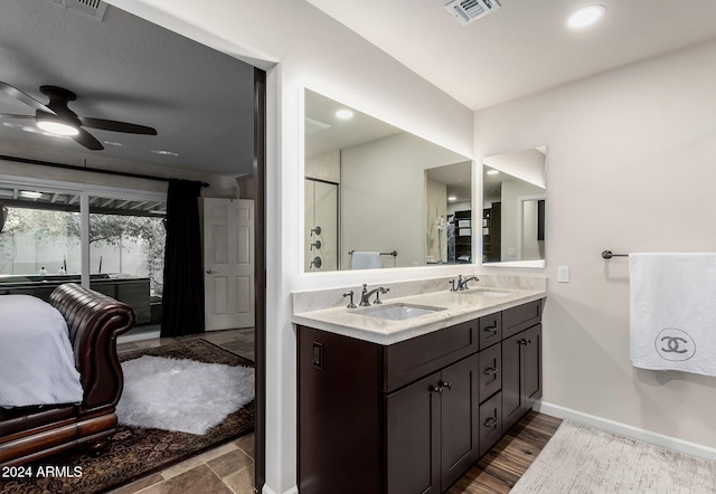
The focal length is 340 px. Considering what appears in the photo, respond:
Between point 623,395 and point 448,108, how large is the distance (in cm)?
238

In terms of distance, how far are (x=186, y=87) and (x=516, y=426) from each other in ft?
11.3

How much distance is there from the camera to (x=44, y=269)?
4.16 metres

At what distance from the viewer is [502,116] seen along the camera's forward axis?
2871 millimetres

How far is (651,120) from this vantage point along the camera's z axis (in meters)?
2.19

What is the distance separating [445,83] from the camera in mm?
2549

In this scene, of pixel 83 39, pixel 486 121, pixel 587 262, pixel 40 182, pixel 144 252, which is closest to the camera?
pixel 83 39

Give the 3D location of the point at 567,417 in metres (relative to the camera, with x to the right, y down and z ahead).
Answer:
(1.51, 1.23, 2.47)

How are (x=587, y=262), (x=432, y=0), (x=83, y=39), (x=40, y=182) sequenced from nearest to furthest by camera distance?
(x=432, y=0), (x=83, y=39), (x=587, y=262), (x=40, y=182)

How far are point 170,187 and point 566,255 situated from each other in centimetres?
490

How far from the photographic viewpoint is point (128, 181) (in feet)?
15.3

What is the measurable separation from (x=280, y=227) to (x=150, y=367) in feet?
9.27

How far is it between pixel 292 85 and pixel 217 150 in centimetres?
298

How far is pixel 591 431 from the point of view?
7.60 feet

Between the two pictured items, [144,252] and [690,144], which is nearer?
[690,144]

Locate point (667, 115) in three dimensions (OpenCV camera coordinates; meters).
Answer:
(1.93, -0.82, 2.14)

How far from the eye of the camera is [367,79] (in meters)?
2.05

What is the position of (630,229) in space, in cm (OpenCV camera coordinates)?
(179, -11, 226)

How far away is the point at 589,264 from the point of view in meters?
2.43

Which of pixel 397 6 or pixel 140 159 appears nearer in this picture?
pixel 397 6

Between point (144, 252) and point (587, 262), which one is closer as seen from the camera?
point (587, 262)

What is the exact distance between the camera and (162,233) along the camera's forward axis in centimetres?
509

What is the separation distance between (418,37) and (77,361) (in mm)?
2770
